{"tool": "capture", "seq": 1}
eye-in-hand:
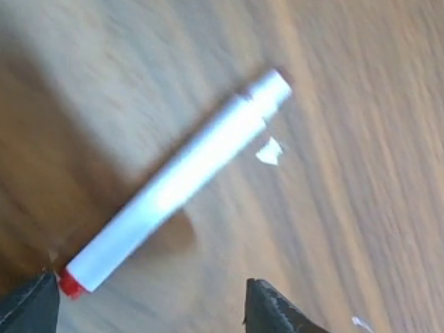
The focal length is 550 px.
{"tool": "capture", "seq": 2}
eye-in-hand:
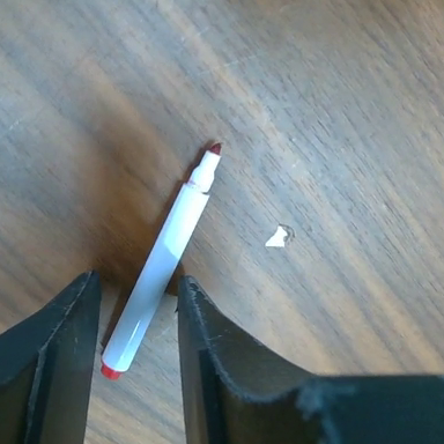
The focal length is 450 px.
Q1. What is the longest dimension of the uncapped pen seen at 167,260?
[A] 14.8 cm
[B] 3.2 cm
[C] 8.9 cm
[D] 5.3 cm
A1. [C]

